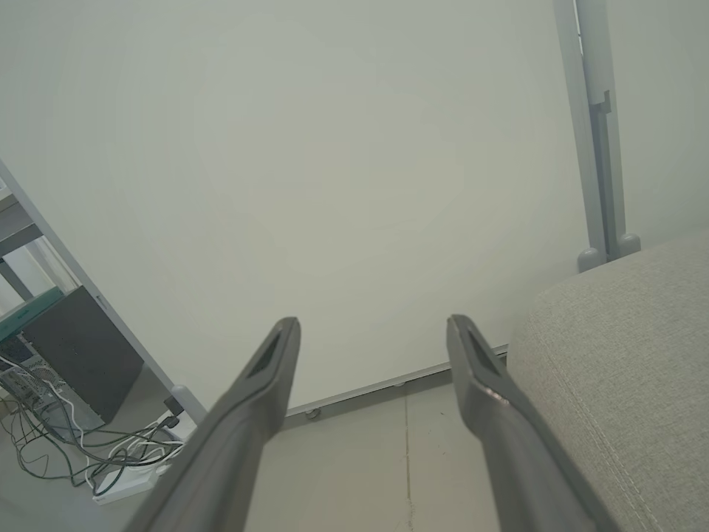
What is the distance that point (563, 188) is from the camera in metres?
0.644

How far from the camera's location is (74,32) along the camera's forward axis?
23.16 inches

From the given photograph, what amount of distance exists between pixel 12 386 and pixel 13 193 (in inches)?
38.90

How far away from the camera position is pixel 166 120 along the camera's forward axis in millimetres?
633

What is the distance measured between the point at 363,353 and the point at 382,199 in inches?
13.66

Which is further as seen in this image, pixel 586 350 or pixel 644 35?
pixel 644 35

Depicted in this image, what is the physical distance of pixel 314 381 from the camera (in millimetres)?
836

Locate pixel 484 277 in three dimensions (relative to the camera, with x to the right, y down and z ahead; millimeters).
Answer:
(261, 23, 716)

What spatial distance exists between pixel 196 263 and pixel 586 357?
679 millimetres

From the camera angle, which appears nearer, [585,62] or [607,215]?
[585,62]

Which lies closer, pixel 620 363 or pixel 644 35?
pixel 620 363

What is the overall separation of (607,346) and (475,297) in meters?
0.422

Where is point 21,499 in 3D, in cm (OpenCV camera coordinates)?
(-111.8, 77.8, 113.4)

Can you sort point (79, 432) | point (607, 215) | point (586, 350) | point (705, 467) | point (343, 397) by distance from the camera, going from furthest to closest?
point (79, 432)
point (343, 397)
point (607, 215)
point (586, 350)
point (705, 467)

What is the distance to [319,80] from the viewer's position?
1.970 feet

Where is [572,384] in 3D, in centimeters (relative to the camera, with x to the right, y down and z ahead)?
(19.9, 10.8, 31.0)

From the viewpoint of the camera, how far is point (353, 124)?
62.2cm

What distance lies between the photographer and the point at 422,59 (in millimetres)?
581

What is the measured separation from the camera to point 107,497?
950 millimetres

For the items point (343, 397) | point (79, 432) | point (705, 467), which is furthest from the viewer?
point (79, 432)

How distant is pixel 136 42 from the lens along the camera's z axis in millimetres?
590

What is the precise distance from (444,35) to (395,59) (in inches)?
3.20

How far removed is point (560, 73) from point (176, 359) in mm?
941
